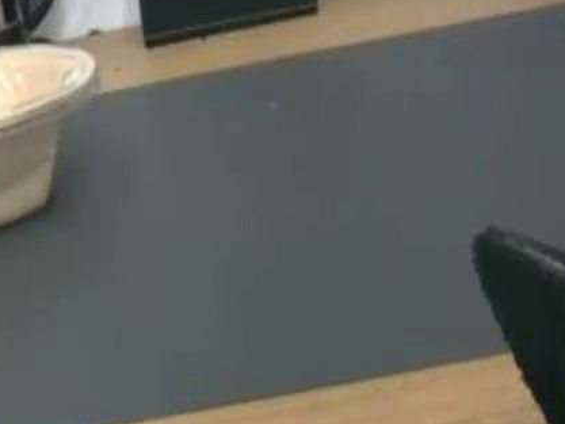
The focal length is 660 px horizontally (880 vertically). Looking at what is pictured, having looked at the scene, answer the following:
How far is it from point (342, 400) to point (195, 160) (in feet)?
0.741

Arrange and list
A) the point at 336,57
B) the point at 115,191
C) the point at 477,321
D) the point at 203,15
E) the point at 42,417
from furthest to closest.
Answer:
the point at 203,15
the point at 336,57
the point at 115,191
the point at 477,321
the point at 42,417

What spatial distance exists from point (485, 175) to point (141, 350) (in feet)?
0.687

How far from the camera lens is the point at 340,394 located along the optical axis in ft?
0.835

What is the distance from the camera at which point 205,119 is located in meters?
0.512

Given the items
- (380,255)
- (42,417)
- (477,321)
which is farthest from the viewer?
(380,255)

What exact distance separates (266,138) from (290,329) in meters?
0.196

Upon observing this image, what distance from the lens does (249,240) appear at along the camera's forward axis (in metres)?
0.355

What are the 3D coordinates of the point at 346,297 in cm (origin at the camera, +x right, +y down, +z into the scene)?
(2.7, 2.9, 30.7)

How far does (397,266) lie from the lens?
0.323m

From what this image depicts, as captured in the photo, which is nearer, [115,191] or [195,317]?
[195,317]

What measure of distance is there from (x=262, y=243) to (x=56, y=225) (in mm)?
130

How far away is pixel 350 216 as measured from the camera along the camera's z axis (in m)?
0.366

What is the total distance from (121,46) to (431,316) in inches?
21.41

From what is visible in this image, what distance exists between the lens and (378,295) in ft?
1.001

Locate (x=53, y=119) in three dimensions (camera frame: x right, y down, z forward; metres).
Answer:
(-0.130, -0.039, 0.364)

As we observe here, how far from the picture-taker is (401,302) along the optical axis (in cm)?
30.0

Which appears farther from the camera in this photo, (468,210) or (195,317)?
(468,210)

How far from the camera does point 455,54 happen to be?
22.88 inches

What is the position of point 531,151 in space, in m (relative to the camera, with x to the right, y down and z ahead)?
(0.138, -0.026, 0.412)

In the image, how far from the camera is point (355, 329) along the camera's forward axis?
286mm

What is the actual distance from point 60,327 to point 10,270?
0.221ft
